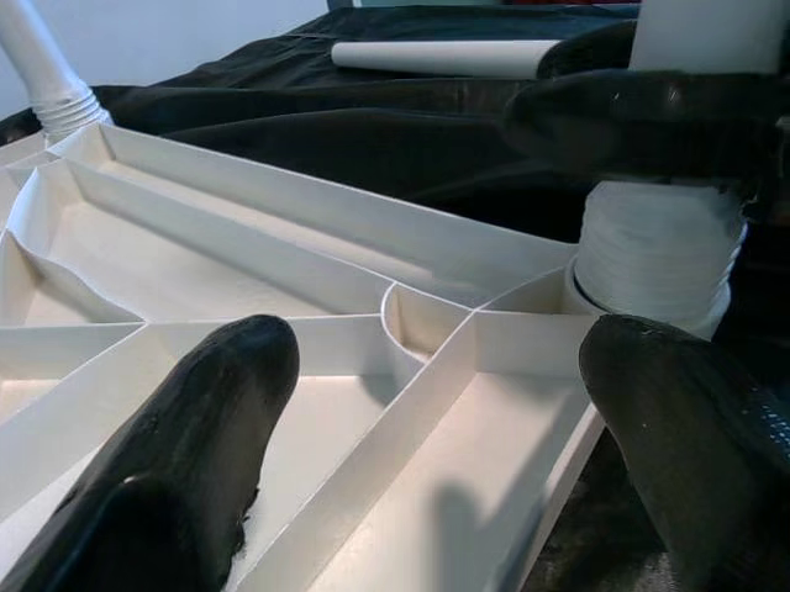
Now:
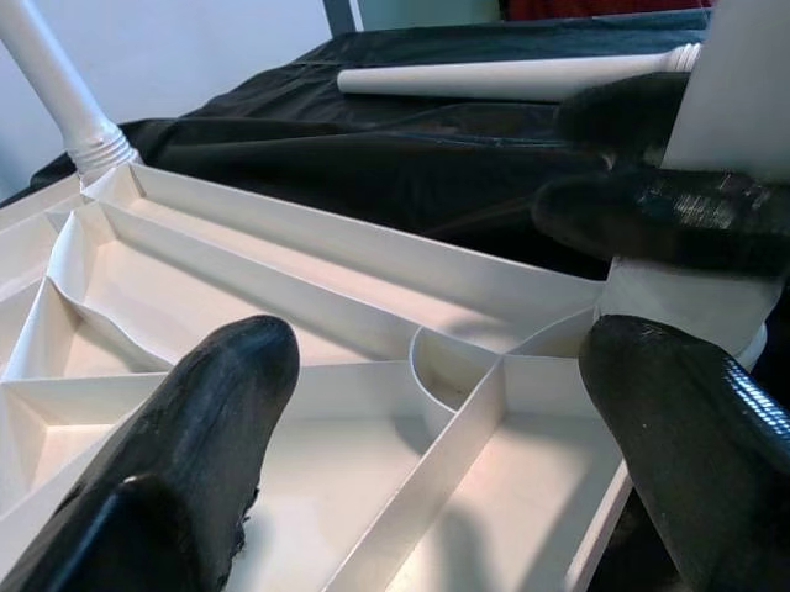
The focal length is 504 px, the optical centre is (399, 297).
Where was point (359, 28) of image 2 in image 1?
[357, 5]
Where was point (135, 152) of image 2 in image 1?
[105, 112]
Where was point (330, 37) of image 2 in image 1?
[326, 12]
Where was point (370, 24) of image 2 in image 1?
out of view
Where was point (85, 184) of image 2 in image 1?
[51, 142]
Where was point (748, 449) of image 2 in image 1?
on the gripper
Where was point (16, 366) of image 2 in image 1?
out of view
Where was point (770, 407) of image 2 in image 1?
on the gripper
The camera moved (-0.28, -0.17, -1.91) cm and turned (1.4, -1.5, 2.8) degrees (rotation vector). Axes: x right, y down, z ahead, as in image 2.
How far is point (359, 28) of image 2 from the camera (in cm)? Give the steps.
Match in image 1: (357, 5)
Lens distortion: small
With the camera's turn undone = (357, 5) rotated by (-1.4, 1.5, -2.8) degrees = (357, 24)
Shift in y = 24 − 28 = -4 px, too small to triangulate
Depth by eye ≈ 87.9 cm
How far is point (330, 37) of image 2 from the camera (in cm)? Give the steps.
Match in image 1: (326, 12)
Lens distortion: small
With the camera's turn undone = (326, 12) rotated by (-1.4, 1.5, -2.8) degrees = (327, 33)
Shift in y = 33 − 37 = -4 px, too small to triangulate
Depth by eye ≈ 84.4 cm
